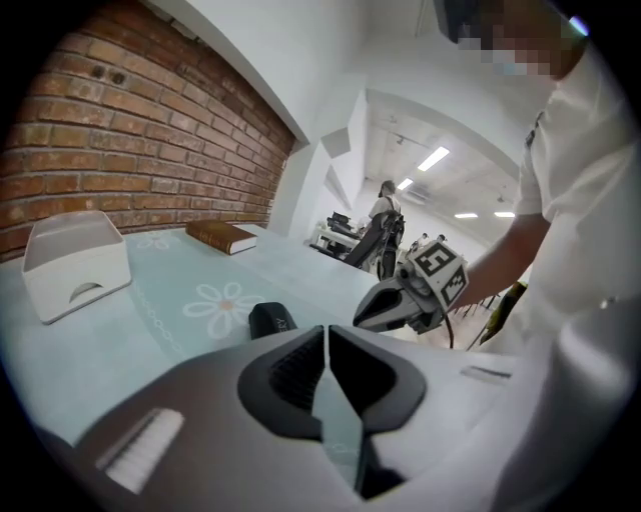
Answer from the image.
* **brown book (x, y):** (222, 236)
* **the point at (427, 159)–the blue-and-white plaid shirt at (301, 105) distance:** not in frame
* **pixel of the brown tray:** not in this picture
